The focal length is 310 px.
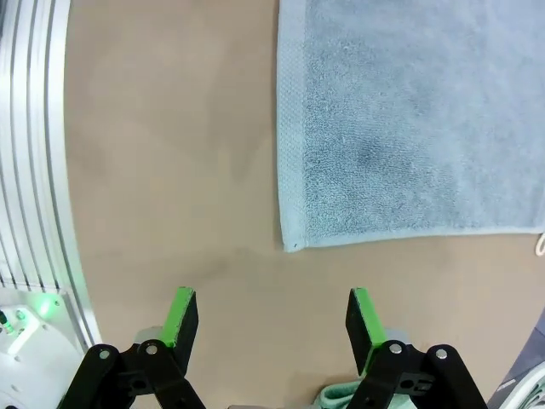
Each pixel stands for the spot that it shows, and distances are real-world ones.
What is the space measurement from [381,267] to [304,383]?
14.6 cm

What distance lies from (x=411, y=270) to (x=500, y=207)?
114 mm

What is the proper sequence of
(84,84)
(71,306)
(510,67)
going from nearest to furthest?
(84,84) → (510,67) → (71,306)

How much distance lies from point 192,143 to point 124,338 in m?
0.178

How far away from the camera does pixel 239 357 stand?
25.5cm

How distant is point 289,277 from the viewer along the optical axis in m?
0.233

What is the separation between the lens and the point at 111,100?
172mm

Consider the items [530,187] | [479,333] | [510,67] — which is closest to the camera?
[510,67]

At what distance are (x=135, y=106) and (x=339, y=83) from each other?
5.27 inches

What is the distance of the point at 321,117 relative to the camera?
0.196 meters

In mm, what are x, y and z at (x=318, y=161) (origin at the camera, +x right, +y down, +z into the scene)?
(30, -33, 206)

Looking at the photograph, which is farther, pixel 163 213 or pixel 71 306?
pixel 71 306

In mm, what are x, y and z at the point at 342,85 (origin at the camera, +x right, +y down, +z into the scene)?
(46, -83, 191)

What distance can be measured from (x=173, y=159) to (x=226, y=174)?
3.7 cm

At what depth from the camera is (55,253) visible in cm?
33.8

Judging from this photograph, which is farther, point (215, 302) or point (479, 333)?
point (479, 333)

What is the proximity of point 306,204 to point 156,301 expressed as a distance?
138 mm

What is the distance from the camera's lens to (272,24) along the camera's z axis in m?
0.172

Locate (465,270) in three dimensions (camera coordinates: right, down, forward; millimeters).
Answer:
(190, 59, 262)

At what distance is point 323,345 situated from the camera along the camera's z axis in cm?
26.3

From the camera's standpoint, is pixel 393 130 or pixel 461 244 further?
pixel 461 244

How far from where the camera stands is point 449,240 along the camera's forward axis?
0.246 meters

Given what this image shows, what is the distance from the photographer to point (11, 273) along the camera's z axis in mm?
335
